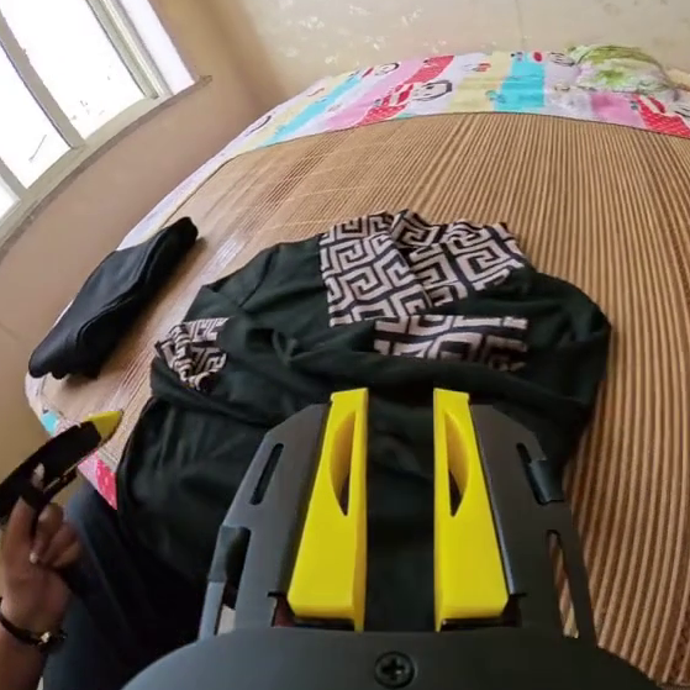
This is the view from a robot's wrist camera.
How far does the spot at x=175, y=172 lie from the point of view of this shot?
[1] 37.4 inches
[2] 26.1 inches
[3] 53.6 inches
3
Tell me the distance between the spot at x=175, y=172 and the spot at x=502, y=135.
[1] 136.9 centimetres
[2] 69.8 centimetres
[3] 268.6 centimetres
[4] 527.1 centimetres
1
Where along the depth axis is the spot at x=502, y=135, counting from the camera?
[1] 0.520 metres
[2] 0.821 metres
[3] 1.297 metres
1
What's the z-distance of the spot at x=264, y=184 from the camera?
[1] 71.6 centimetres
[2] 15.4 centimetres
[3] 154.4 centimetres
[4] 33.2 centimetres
1
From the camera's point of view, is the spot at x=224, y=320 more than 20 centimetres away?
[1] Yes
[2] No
1
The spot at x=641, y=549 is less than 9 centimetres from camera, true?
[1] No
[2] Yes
1
